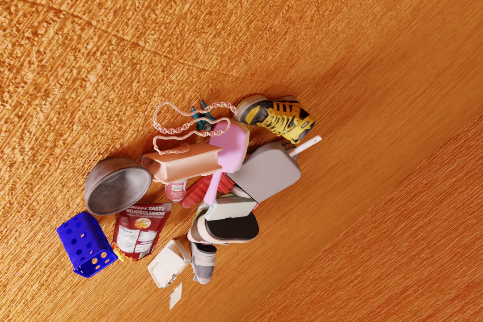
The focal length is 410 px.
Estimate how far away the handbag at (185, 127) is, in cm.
90.1
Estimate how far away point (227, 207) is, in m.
1.183
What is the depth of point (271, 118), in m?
0.978
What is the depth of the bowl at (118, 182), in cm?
85.9
